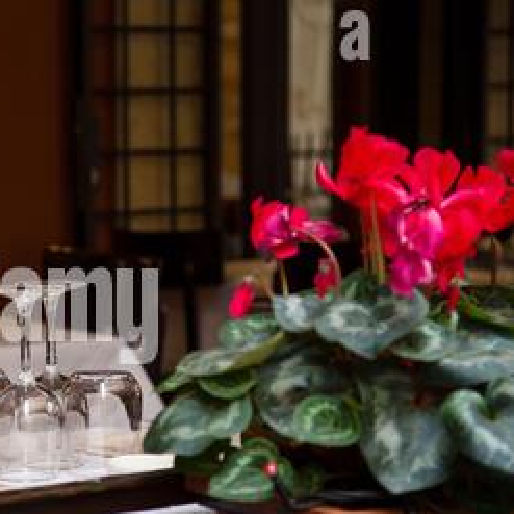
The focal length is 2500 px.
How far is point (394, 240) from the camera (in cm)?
219.6
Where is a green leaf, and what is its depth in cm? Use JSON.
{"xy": [402, 433], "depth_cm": 211.3}
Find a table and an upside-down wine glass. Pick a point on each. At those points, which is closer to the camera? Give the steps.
Table: at (28, 500), depth ≈ 222.6 cm
Upside-down wine glass: at (26, 408), depth ≈ 244.9 cm
Comparison: 222.6 < 244.9
Closer to the camera: table
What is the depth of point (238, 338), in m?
2.229
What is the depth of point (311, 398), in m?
2.139
